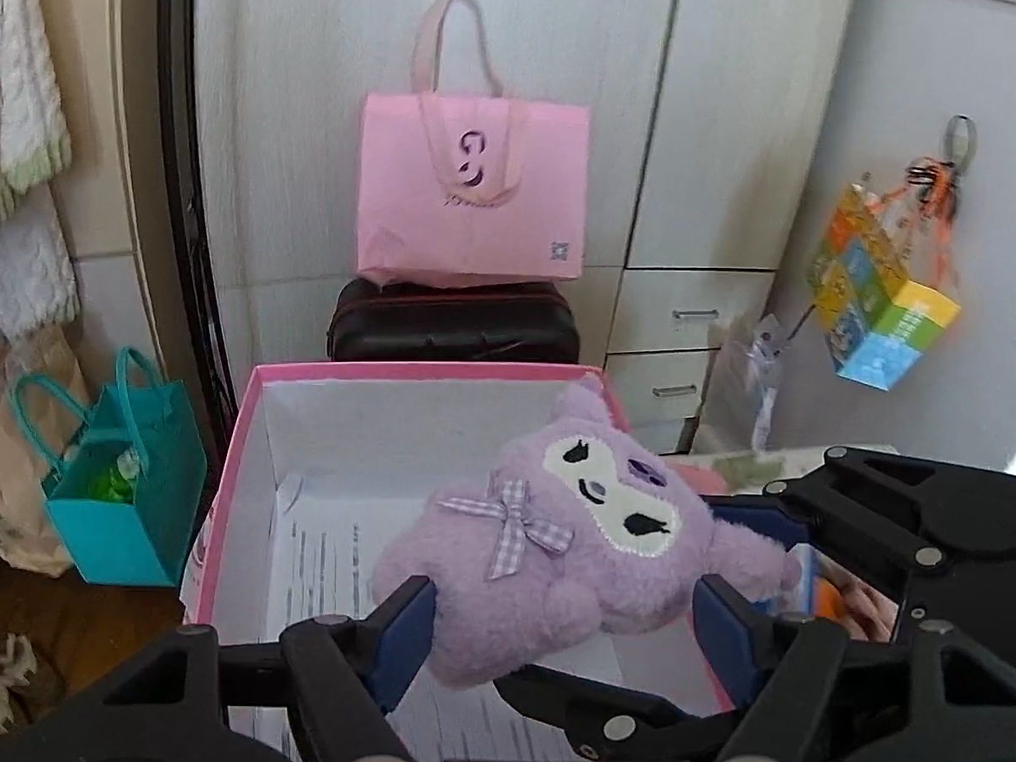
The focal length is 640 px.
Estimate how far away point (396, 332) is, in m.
0.819
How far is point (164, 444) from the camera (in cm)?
82.8
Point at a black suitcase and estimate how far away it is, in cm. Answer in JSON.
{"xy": [453, 333], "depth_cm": 83.4}
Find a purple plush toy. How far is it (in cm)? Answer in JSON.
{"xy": [555, 563], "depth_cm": 15.2}
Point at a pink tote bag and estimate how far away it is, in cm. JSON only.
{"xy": [470, 189], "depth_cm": 79.8}
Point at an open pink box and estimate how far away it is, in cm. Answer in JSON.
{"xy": [236, 469], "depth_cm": 27.7}
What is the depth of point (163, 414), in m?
0.852
